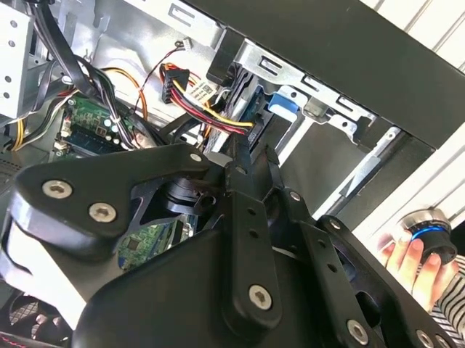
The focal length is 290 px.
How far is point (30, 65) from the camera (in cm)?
22.5
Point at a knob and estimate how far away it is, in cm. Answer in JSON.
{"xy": [429, 225], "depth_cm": 38.6}
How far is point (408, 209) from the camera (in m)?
0.401
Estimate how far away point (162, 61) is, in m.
0.303
